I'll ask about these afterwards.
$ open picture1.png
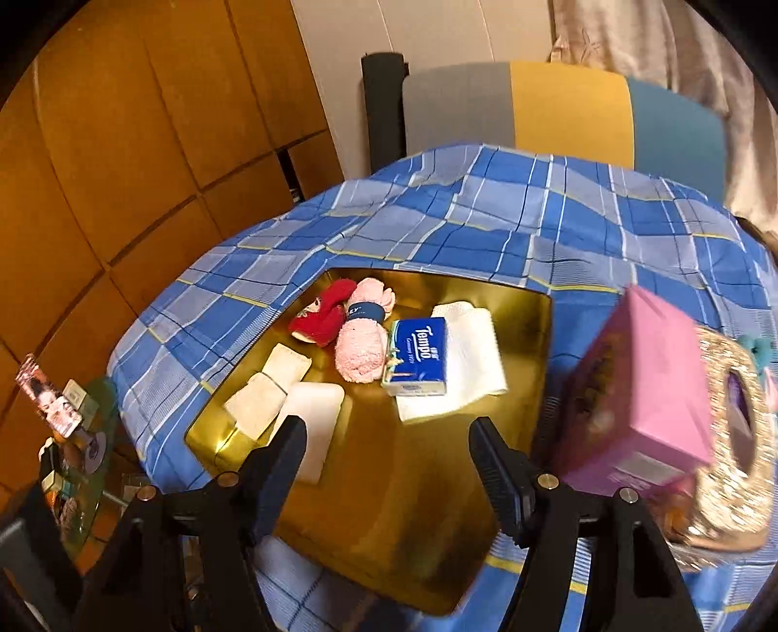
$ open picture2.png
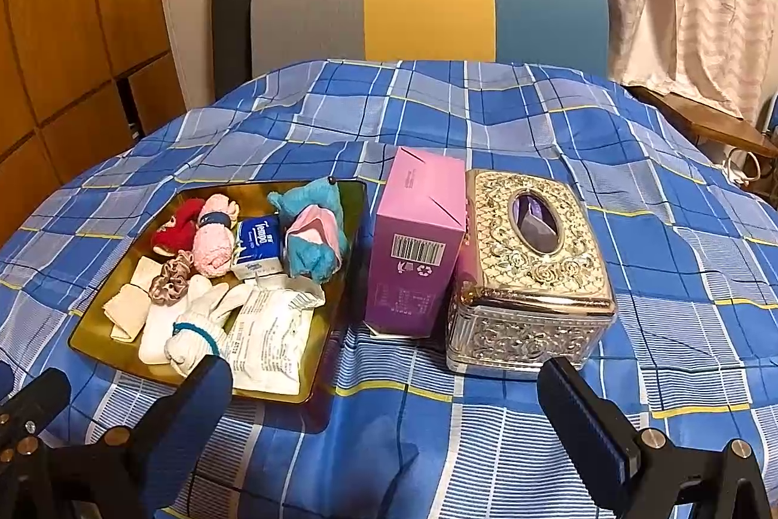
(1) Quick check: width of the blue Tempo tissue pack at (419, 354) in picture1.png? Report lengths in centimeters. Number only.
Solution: 4.8
